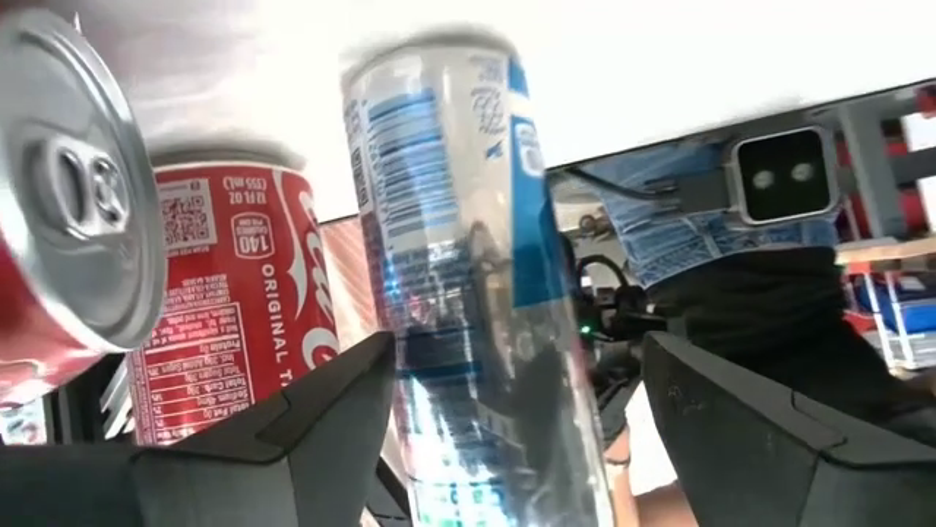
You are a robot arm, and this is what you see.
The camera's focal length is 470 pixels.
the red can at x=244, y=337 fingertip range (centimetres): 9
